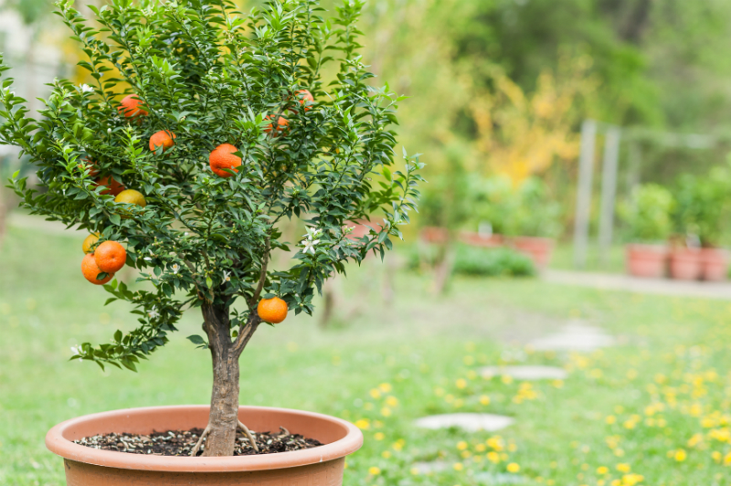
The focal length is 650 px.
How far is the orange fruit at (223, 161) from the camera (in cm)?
164.8
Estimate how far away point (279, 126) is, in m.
1.783
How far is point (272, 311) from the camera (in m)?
1.689
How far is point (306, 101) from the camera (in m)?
1.785
